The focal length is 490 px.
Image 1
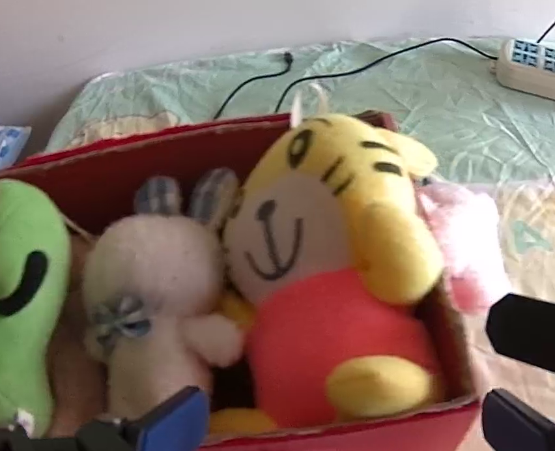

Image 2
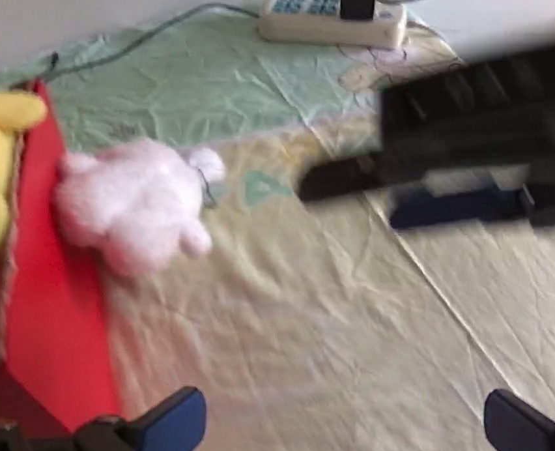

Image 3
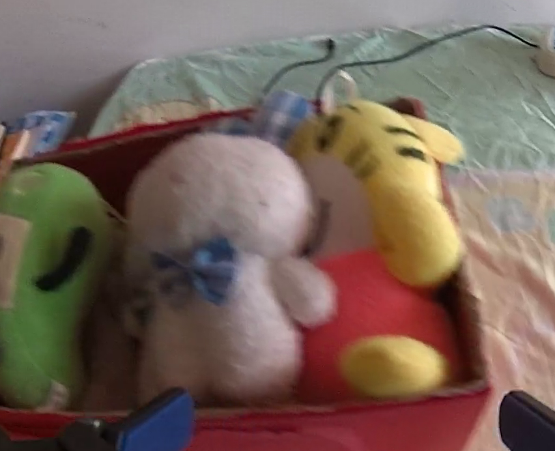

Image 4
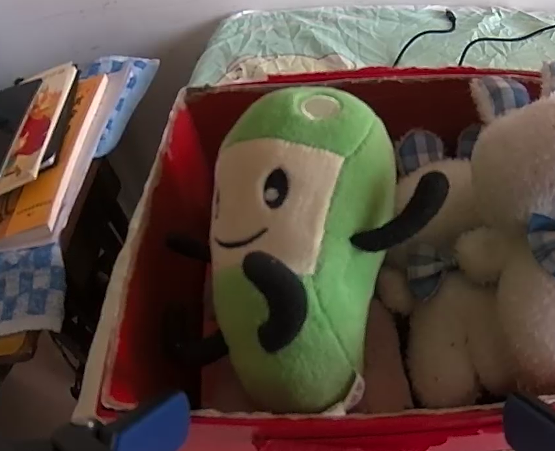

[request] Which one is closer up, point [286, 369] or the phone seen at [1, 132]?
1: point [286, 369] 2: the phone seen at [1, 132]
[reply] 1: point [286, 369]
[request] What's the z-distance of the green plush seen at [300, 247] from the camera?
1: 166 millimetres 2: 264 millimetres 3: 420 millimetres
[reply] 1: 166 millimetres
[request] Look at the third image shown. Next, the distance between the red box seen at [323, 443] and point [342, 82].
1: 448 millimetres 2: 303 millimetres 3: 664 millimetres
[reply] 1: 448 millimetres
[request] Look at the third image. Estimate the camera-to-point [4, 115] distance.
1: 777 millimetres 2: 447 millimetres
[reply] 1: 777 millimetres
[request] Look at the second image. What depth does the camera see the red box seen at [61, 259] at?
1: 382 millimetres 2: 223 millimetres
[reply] 2: 223 millimetres
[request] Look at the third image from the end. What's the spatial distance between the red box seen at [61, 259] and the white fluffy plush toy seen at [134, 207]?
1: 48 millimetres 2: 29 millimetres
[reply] 1: 48 millimetres
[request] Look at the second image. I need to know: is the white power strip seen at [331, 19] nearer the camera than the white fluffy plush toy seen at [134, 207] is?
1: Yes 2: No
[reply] 2: No
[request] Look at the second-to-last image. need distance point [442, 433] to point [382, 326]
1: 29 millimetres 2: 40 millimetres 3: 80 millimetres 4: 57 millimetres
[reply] 4: 57 millimetres
